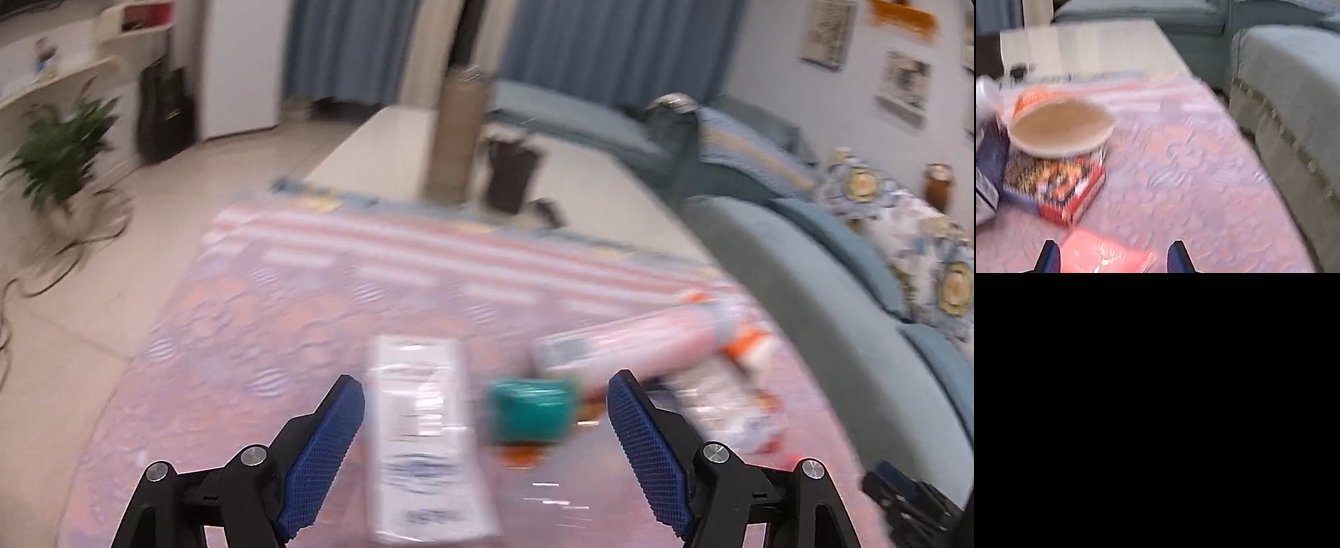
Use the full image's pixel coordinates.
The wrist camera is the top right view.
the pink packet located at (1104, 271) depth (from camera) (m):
0.18
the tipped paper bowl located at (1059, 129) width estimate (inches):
2
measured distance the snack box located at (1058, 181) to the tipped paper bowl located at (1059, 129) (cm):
5
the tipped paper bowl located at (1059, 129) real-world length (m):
0.10
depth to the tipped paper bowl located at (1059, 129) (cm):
27
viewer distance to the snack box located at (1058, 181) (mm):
250
